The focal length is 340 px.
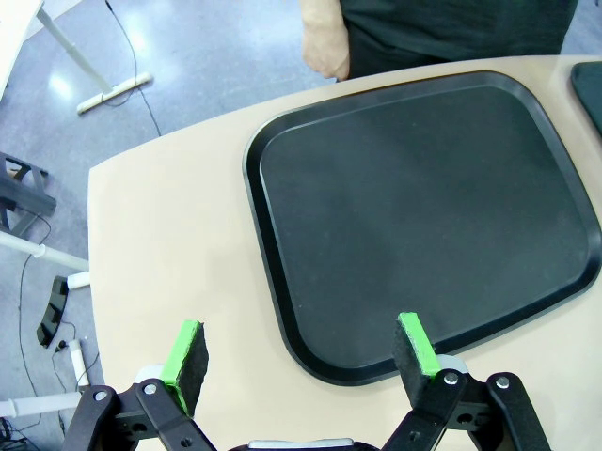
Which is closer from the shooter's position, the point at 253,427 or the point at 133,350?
the point at 253,427

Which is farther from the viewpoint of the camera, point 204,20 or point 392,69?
point 204,20

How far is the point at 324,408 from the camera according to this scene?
0.866 feet

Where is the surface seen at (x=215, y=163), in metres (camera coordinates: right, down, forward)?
(-0.088, -0.070, 0.341)

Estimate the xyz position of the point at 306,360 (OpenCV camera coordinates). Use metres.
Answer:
(0.005, 0.106, 0.266)

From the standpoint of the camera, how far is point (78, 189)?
4.596 ft

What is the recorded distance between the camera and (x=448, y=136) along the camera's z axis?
31.9 centimetres

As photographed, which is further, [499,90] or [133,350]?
[499,90]

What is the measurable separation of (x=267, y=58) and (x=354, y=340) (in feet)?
4.882

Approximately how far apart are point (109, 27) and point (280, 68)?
136.6 cm

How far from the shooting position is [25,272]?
4.395 feet

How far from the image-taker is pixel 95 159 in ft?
4.695

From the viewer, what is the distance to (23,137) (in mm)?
1577

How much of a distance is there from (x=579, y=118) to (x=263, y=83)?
1.317 metres

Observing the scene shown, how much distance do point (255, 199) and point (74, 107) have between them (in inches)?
74.44

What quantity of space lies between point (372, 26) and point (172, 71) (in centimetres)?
143.5

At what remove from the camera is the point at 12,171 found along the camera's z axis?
141.3 centimetres

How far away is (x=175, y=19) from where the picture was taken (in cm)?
163.1

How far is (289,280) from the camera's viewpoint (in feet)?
0.968

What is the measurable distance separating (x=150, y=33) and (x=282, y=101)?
6.037 feet

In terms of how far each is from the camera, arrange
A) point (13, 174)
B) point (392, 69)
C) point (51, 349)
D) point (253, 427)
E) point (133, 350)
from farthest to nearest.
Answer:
point (13, 174) → point (51, 349) → point (392, 69) → point (133, 350) → point (253, 427)

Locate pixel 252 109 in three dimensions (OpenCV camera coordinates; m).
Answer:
(-0.053, -0.134, 0.356)

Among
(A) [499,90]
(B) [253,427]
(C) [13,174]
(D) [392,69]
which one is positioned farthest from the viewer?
(C) [13,174]
